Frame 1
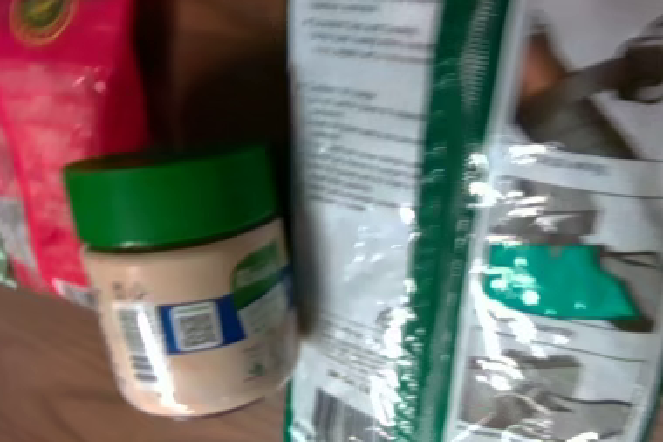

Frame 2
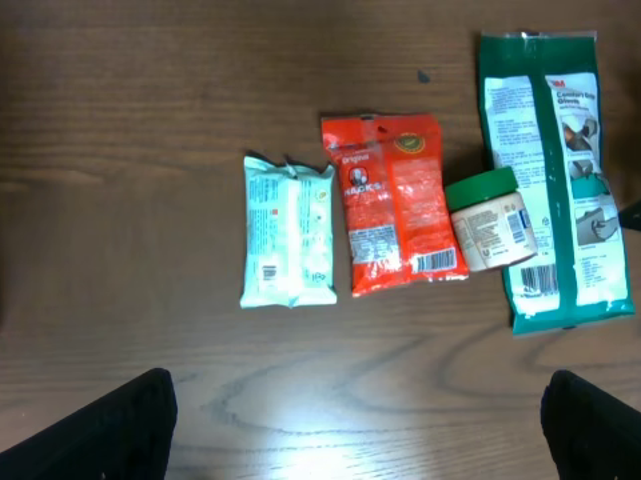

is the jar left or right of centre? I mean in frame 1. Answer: left
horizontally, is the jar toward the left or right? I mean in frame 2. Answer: right
